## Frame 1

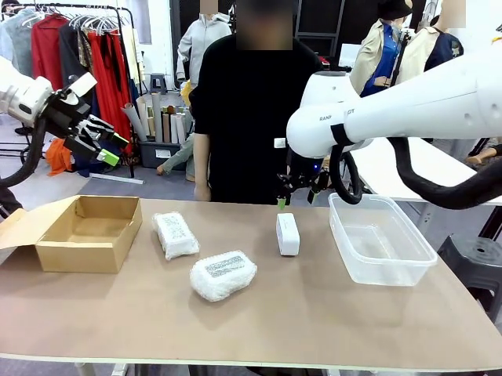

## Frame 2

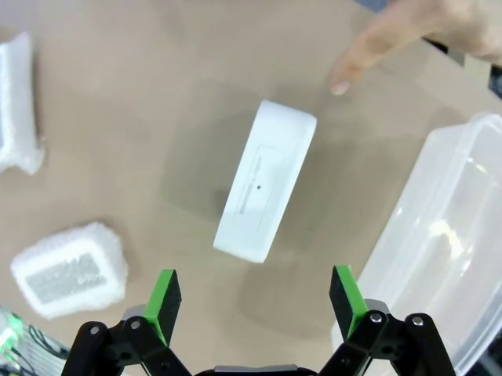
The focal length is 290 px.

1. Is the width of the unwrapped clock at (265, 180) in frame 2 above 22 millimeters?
yes
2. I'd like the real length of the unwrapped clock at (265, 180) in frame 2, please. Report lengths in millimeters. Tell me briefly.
The real-world length of the unwrapped clock at (265, 180) in frame 2 comes to approximately 131 millimeters.
